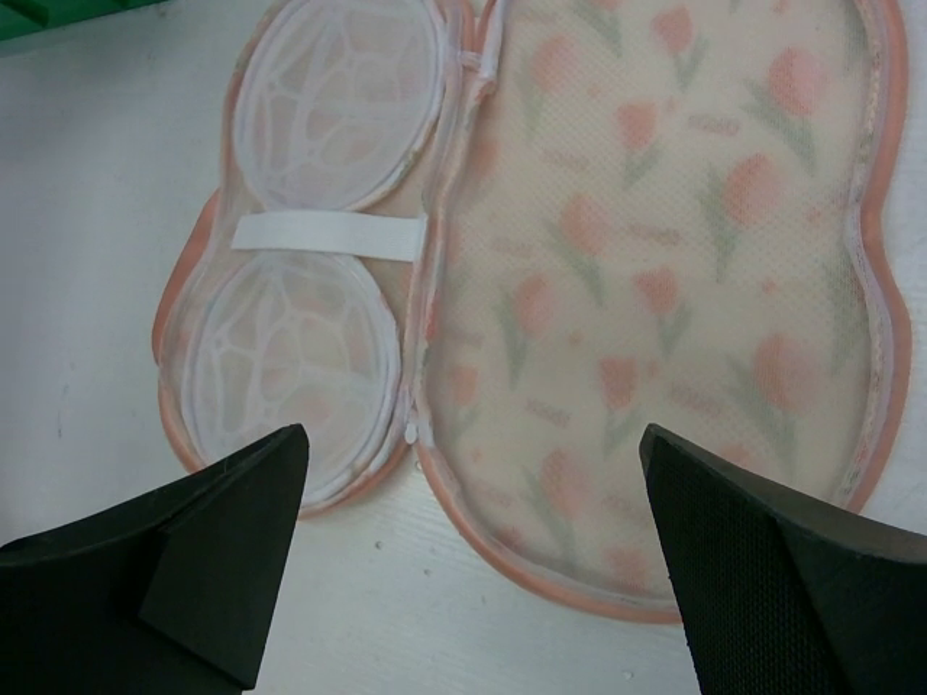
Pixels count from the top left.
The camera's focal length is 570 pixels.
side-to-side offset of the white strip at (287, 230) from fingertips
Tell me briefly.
4.1in left, approximately.
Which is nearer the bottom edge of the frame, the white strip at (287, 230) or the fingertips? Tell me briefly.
The fingertips are closer to the bottom edge than the white strip at (287, 230).
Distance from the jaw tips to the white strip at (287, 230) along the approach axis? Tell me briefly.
6.9in in the pointing direction.
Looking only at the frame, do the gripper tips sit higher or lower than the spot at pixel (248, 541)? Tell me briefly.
In the frame, the gripper tips appear higher than the spot at pixel (248, 541).
